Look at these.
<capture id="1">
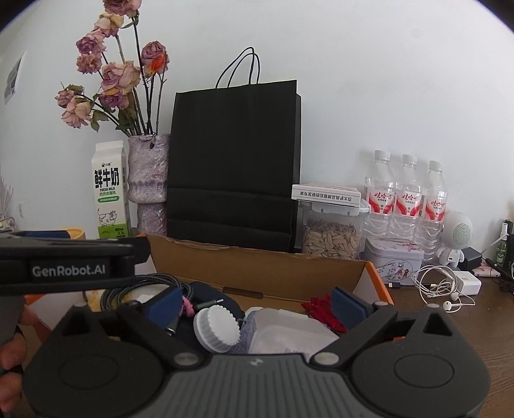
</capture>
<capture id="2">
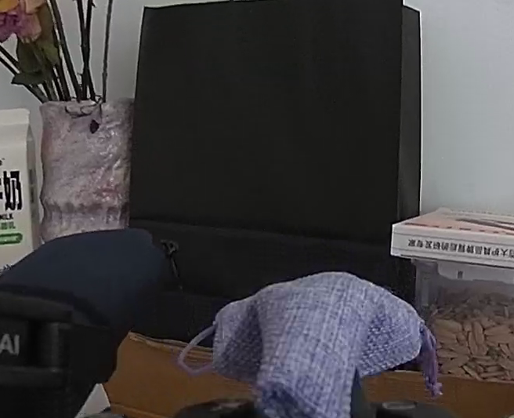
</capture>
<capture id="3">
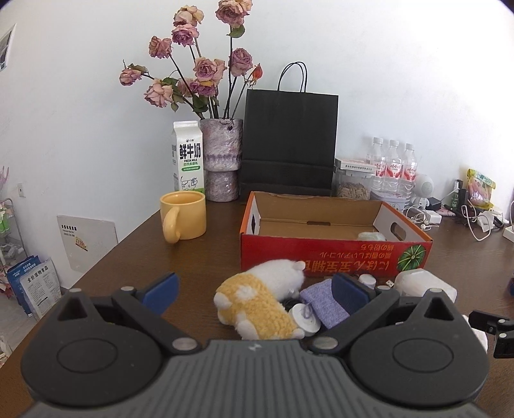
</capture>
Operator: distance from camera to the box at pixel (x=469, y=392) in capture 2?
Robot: Somewhere near 314 mm.
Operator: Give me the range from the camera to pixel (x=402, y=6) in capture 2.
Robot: It's roughly 404 mm from the lens.
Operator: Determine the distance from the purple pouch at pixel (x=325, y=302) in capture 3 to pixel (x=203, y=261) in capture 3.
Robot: It comes to 218 mm.
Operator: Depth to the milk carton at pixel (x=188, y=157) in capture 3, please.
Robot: Roughly 597 mm from the viewpoint.
